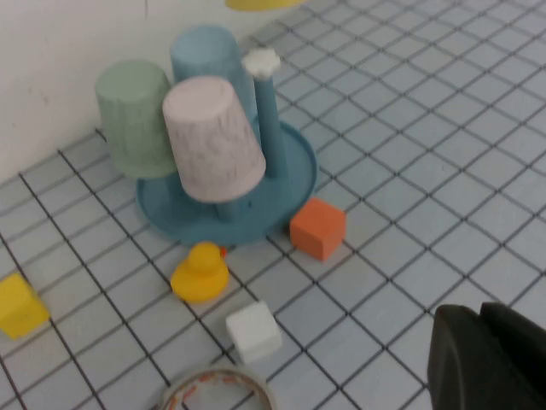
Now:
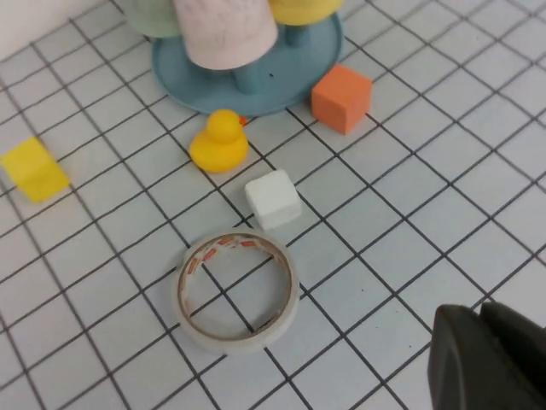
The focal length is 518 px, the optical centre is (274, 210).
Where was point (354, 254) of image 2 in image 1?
[336, 388]
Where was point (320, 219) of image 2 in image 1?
[301, 350]
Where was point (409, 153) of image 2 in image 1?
[385, 280]
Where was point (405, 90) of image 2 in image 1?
[378, 218]
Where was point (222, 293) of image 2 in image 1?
out of view
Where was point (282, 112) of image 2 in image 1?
[262, 240]
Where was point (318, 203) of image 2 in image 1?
[299, 332]
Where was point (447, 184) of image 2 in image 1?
[423, 310]
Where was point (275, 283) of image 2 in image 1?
out of view
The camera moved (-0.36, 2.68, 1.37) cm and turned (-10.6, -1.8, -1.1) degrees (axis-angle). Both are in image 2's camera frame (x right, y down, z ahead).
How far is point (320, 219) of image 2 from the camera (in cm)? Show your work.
In image 1: (301, 350)
Lens distortion: small
Without the rotation = (301, 350) rotated by (10.6, 1.8, 1.1) degrees = (315, 252)
Disparity in y = 252 - 219 = 33 px
Pixels from centre = 252 - 210 = 42 px
Depth = (focal length · move down - pixels from centre · move ahead) / disparity = (518 · 2.68 - 42 · 1.37) / 33 = (1388.24 - 57.54) / 33 = 1330.7 / 33 = 40.3 cm
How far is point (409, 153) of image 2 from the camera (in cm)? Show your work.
In image 1: (385, 280)
Lens distortion: small
Without the rotation = (385, 280) rotated by (10.6, 1.8, 1.1) degrees = (401, 186)
Disparity in y = 186 - 153 = 33 px
Pixels from centre = 186 - 210 = -24 px
Depth = (focal length · move down - pixels from centre · move ahead) / disparity = (518 · 2.68 - (-24) · 1.37) / 33 = (1388.24 - (-32.88)) / 33 = 1421.12 / 33 = 43.1 cm
